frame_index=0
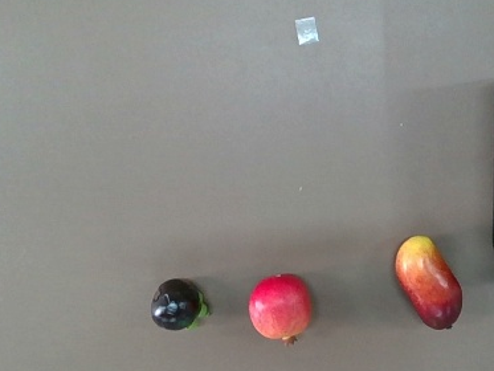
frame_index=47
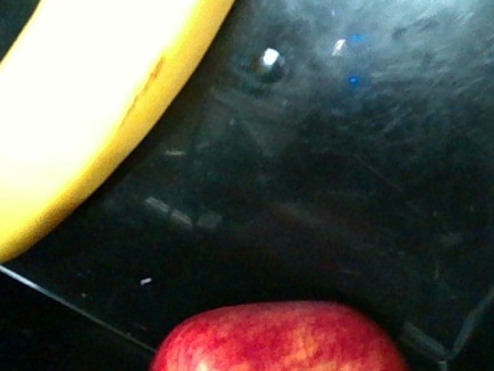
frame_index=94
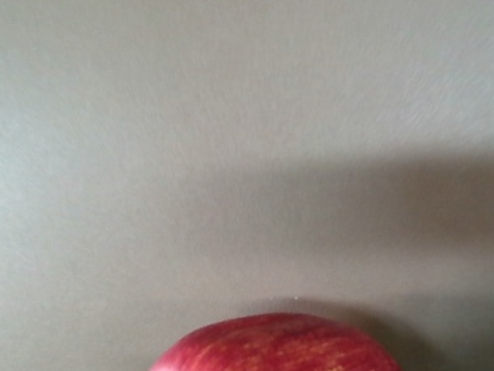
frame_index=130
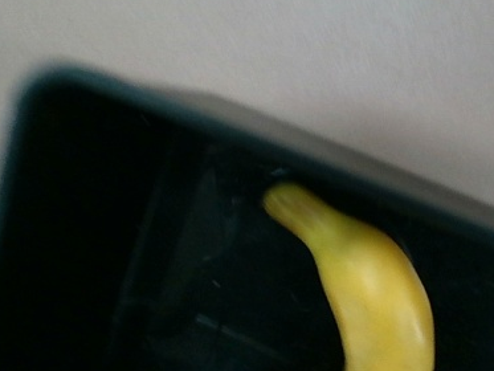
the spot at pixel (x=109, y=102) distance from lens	16 centimeters.
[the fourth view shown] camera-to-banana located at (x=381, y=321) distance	19 centimeters.
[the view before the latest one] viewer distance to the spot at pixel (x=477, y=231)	14 centimeters.
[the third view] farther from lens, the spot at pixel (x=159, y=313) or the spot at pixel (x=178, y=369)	The spot at pixel (x=159, y=313).
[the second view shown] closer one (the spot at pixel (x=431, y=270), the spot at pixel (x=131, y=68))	The spot at pixel (x=131, y=68).
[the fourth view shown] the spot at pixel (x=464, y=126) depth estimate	20 centimeters.
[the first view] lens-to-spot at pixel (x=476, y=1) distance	58 centimeters.
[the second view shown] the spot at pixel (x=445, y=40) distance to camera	14 centimeters.
